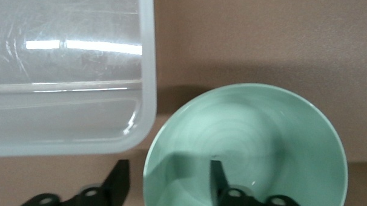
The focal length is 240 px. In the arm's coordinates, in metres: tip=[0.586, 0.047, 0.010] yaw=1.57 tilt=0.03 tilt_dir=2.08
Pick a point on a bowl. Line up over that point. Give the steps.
Bowl: at (260, 126)
Where the gripper would land: (168, 180)
Gap right in the image ≈ 0.069 m
Gap up in the image ≈ 0.035 m
Image right, in the arm's axes = (cos(yaw), sin(yaw)) = (cos(1.57), sin(1.57)) = (0.001, 1.000)
Image up, in the arm's axes = (-sin(yaw), cos(yaw)) = (-1.000, 0.001)
Move = gap right × image right + gap up × image up = 0.069 × (0.001, 1.000) + 0.035 × (-1.000, 0.001) = (-0.035, 0.069) m
New position = tip + move = (0.586, 0.047) + (-0.035, 0.069) = (0.551, 0.116) m
Distance to move = √((-0.035)² + 0.069²) = 0.077 m
Already lined up (within 0.02 m)? 0.077 ≥ 0.02, so no
